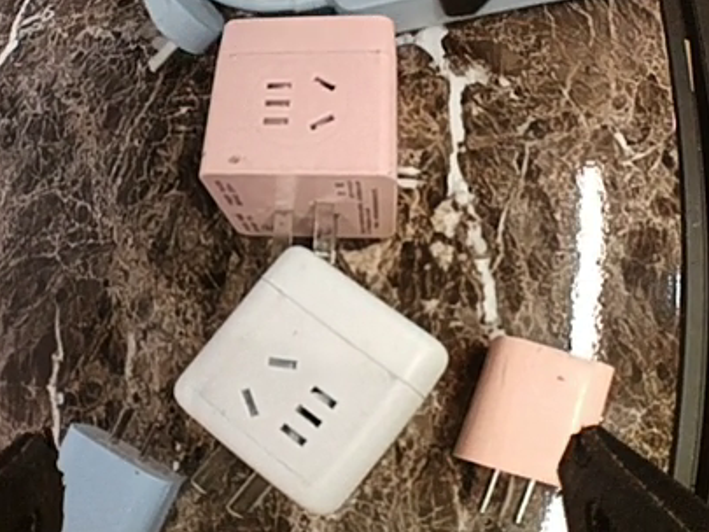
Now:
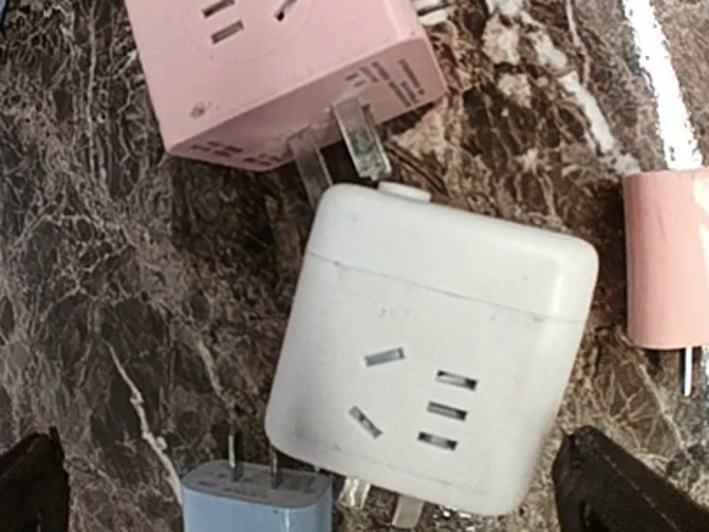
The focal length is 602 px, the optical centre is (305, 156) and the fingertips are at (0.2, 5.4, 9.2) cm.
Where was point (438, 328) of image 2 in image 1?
[326, 358]
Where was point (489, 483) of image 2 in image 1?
[316, 480]
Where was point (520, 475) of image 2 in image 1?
[339, 483]
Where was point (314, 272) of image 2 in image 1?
[261, 291]
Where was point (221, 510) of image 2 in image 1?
[93, 455]
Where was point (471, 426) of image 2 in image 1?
[320, 433]
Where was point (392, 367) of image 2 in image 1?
[285, 372]
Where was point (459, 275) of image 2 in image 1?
[354, 330]
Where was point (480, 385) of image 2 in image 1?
[338, 407]
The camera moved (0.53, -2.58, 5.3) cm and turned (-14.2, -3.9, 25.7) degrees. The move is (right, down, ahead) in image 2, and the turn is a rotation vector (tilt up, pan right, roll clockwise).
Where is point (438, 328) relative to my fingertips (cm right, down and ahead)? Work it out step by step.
In image 1: (326, 358)
Lens distortion: small
Without the rotation = (326, 358) rotated by (14.2, 3.9, -25.7) degrees = (414, 171)
Shift in y = 171 - 328 = -157 px
Pixels from centre = 171 - 156 = 15 px
Depth = (focal length * move down - pixels from centre * move ahead) / shift = (602 * (-2.58) - 15 * 5.3) / (-157) = (-1553.16 - 79.5) / (-157) = -1632.66 / (-157) = 10.4 cm
Right of the camera ~ 2.4 cm
Down from the camera ~ 3.1 cm
From the fingertips = (right, down, depth) - fingertips = (2.4, 3.1, 10.4) - (0.2, 5.4, 9.2) = (2.2, -2.3, 1.2) cm
Between the fingers? no
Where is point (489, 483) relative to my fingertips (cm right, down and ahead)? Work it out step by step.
In image 1: (316, 480)
Lens distortion: noticeable, but triangulation still works here
Without the rotation = (316, 480) rotated by (14.2, 3.9, -25.7) degrees = (451, 272)
Shift in y = 272 - 483 = -211 px
Pixels from centre = 272 - 156 = 116 px
Depth = (focal length * move down - pixels from centre * move ahead) / shift = (602 * (-2.58) - 116 * 5.3) / (-211) = (-1553.16 - 614.8) / (-211) = -2167.96 / (-211) = 10.3 cm
Right of the camera ~ 3.6 cm
Down from the camera ~ 6.5 cm
From the fingertips = (right, down, depth) - fingertips = (3.6, 6.5, 10.3) - (0.2, 5.4, 9.2) = (3.4, 1.1, 1.1) cm
Between the fingers? maybe
